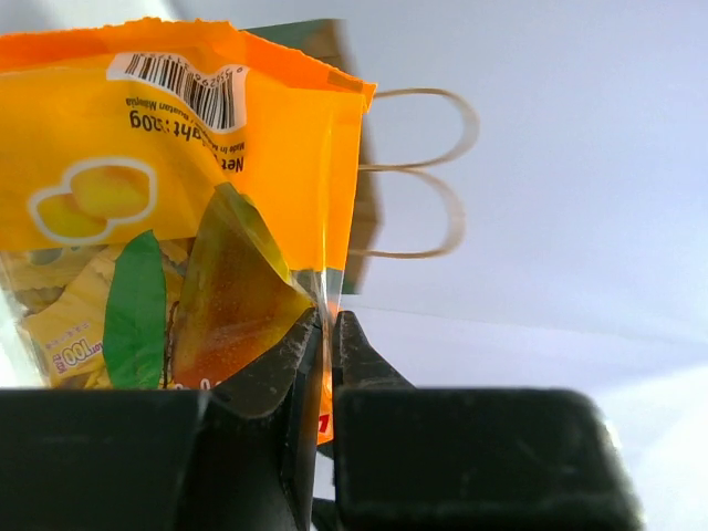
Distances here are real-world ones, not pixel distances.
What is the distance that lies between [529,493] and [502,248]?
0.854 meters

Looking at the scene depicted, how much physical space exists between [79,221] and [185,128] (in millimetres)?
54

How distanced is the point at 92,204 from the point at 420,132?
533 millimetres

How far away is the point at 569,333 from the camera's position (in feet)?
3.388

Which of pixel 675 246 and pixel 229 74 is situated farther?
pixel 675 246

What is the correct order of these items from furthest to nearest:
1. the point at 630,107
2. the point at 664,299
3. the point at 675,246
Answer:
the point at 664,299, the point at 675,246, the point at 630,107

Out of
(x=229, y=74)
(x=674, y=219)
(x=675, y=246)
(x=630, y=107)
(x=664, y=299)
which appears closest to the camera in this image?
(x=229, y=74)

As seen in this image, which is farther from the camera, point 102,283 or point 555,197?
point 555,197

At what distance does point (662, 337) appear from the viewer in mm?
988

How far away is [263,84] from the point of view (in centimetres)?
16.2

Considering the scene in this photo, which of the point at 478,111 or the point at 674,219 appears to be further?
the point at 674,219

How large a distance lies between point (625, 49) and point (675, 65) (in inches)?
2.45

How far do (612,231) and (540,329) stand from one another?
1.256 ft

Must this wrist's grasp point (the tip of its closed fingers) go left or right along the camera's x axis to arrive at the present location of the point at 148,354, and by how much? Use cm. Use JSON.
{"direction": "left", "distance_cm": 6.8}

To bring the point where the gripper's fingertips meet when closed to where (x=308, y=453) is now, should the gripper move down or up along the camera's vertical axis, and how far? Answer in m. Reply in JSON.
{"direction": "down", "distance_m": 0.024}

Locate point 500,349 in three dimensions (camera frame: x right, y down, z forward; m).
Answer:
(0.375, 0.192, 1.048)

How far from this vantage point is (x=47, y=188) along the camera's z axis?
0.160 metres

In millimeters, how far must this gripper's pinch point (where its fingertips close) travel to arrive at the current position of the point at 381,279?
882

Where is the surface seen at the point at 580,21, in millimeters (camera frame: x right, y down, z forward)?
(250, -265, 458)

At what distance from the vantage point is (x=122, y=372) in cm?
16.0

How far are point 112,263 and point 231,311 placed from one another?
49mm

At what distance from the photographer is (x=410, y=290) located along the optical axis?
1.045 meters

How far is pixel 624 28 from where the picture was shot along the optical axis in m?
0.456

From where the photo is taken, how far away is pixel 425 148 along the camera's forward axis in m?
0.650

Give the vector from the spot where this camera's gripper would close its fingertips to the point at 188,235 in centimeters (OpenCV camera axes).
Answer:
(-5.5, -3.0, 1.7)

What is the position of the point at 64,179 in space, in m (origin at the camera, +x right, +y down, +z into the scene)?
(-0.105, -0.034, 0.160)

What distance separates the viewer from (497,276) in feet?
3.010
